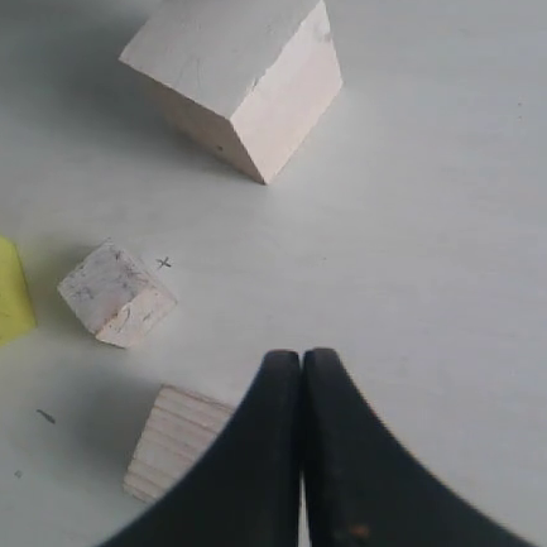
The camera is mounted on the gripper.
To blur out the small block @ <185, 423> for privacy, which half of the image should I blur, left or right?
left
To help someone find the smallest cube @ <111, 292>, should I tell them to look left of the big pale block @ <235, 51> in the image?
yes
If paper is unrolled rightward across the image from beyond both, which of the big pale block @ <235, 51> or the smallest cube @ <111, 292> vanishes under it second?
the big pale block
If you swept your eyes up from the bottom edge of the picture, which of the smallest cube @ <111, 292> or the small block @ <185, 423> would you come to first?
the small block
